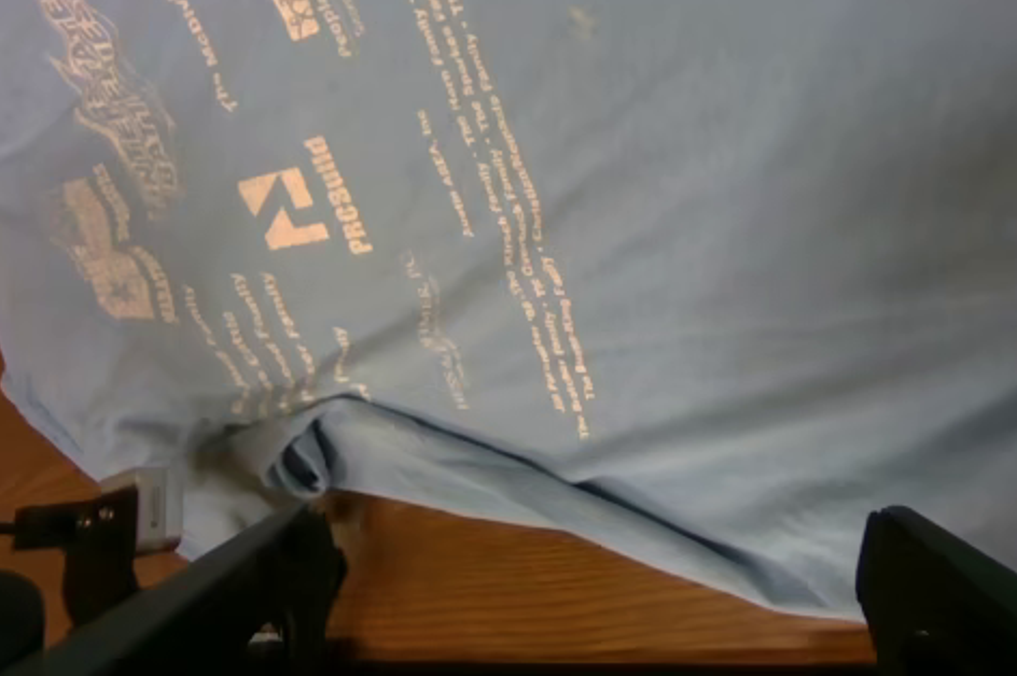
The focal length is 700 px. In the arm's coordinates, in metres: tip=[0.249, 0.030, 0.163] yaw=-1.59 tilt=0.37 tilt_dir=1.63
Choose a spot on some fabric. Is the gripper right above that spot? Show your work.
Fabric: pixel (675, 231)
Spot straight below the gripper: (778, 180)
Error right in the image ≈ -0.036 m
Error up in the image ≈ -0.025 m
Image right, in the arm's axes = (cos(yaw), sin(yaw)) = (cos(-1.59), sin(-1.59)) = (-0.019, -1.000)
Image up, in the arm's axes = (-sin(yaw), cos(yaw)) = (1.000, -0.019)
Move = error right · image right + error up · image up = -0.036 · (-0.019, -1.000) + (-0.025) · (1.000, -0.019) = (-0.024, 0.036) m
New position = tip + move = (0.249, 0.030) + (-0.024, 0.036) = (0.225, 0.066) m
Length of the move = √((-0.024)² + 0.036²) = 0.043 m
Lined up (within 0.02 m)? 0.043 ≥ 0.02, so no
